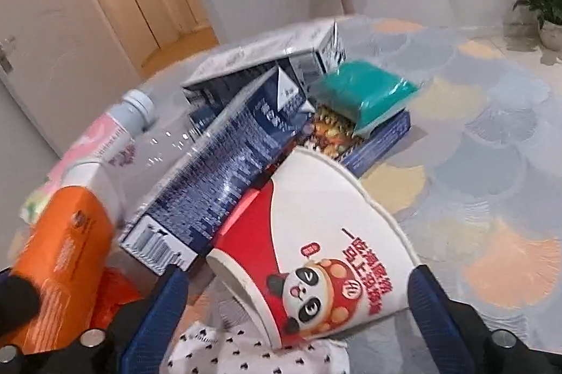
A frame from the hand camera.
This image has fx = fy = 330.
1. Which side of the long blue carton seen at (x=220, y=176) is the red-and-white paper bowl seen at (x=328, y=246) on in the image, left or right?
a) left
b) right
b
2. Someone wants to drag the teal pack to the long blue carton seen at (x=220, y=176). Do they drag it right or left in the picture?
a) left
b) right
a
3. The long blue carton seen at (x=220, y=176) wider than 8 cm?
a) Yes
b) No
b
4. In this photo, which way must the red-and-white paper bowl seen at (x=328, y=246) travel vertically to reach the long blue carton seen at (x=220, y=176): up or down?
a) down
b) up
b
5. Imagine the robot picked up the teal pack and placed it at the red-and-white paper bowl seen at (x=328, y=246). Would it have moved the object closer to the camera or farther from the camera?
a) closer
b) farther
a
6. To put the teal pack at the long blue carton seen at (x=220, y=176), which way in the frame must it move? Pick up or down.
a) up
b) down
b
